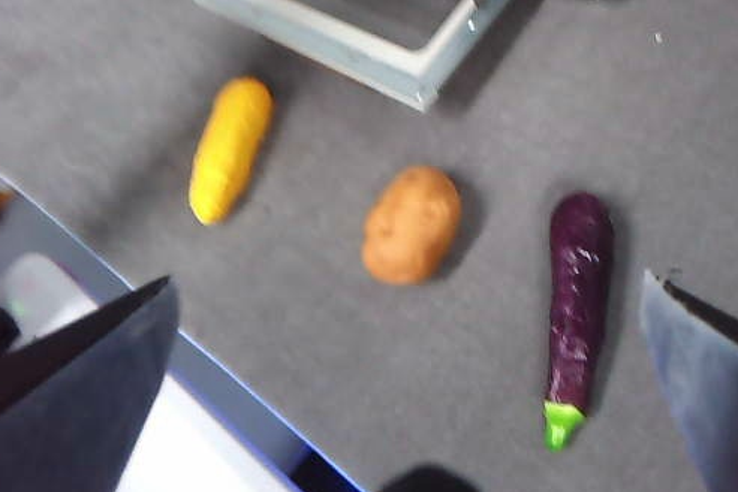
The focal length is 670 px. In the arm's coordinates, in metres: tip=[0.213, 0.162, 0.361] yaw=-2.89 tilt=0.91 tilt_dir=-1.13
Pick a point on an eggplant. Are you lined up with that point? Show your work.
Eggplant: at (580, 295)
Where the gripper would land if lowered straight down: (540, 471)
Gap right in the picture ≈ 0.036 m
Gap up in the picture ≈ 0.099 m
Picture right, in the arm's axes = (cos(yaw), sin(yaw)) = (cos(-2.89), sin(-2.89)) = (-0.969, -0.249)
Picture up, in the arm's axes = (-sin(yaw), cos(yaw)) = (0.249, -0.969)
Move = gap right × picture right + gap up × picture up = 0.036 × (-0.969, -0.249) + 0.099 × (0.249, -0.969) = (-0.010, -0.105) m
Target = tip + move = (0.213, 0.162) + (-0.010, -0.105) = (0.203, 0.057) m
Distance to move = √((-0.010)² + (-0.105)²) = 0.105 m
Lined up (within 0.02 m)? 0.105 ≥ 0.02, so no
